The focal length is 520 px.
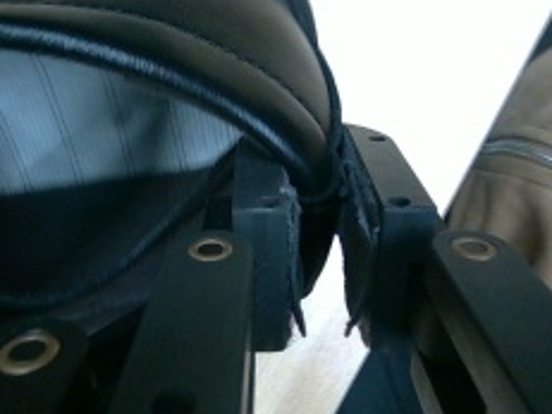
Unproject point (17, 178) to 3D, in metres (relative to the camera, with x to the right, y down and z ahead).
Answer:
(-0.089, -0.010, 0.177)

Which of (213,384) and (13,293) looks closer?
(213,384)

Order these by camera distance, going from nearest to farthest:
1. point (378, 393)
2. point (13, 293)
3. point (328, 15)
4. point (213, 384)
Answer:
point (213, 384)
point (13, 293)
point (328, 15)
point (378, 393)

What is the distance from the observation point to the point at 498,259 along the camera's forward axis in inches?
2.90

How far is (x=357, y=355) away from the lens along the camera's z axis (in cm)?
21.1

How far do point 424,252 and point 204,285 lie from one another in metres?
0.036

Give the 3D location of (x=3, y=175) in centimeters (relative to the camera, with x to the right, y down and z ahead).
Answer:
(-9.3, -1.1, 17.6)

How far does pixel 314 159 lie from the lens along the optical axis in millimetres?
97

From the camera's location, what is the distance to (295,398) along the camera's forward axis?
0.209 metres

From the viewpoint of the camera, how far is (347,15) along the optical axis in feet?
0.632

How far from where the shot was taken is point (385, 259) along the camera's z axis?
0.084 meters

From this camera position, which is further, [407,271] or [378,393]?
[378,393]

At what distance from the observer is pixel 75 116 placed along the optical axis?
175mm

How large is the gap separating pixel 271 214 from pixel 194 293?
2.1cm

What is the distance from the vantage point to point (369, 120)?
0.199 meters

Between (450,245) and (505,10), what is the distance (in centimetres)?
16.4

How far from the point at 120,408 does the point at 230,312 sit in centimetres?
1.7

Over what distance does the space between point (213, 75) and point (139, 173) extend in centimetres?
10.0

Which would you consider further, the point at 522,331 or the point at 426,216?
the point at 426,216

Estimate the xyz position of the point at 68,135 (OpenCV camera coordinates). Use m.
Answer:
(-0.071, -0.025, 0.176)

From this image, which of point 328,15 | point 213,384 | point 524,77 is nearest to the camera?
point 213,384

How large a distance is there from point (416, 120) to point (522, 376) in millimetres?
159

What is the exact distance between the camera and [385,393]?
284 mm
